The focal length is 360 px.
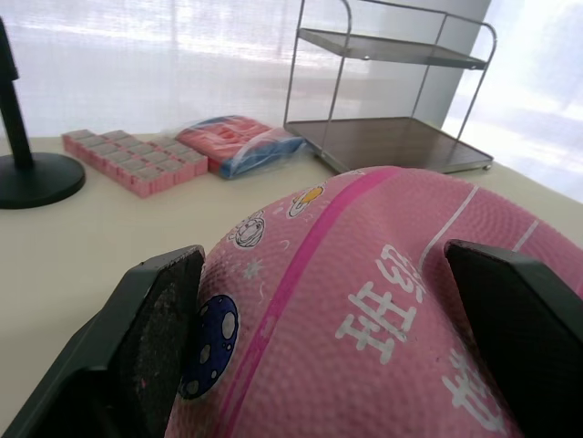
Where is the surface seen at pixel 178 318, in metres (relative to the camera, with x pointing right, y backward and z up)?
(-0.027, -0.083, -0.023)

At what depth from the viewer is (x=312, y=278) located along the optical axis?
0.258 ft

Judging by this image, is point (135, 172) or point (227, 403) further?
point (135, 172)

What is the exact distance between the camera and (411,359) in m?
0.067

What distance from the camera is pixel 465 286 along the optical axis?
0.301 feet

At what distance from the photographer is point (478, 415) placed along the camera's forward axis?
65 millimetres

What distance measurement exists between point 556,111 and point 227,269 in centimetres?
99.4

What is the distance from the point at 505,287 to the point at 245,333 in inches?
2.22

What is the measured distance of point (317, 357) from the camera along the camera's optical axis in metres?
0.068

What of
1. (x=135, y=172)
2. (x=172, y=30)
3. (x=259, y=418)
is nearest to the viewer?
(x=259, y=418)

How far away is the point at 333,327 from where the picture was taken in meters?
0.071

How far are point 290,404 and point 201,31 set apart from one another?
574 millimetres

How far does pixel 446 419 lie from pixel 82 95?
22.83 inches

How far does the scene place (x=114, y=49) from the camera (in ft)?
1.598

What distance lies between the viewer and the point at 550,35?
778 millimetres

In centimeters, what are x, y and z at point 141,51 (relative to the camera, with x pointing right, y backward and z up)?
(-21.5, -50.5, 23.8)

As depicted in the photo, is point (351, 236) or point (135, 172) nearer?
point (351, 236)

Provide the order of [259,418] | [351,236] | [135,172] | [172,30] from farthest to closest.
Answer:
1. [172,30]
2. [135,172]
3. [351,236]
4. [259,418]

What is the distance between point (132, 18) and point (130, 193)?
269 mm

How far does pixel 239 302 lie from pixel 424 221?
0.200ft

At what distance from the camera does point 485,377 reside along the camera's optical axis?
2.99 inches

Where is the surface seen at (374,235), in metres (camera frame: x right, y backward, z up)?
(0.021, -0.090, -0.004)
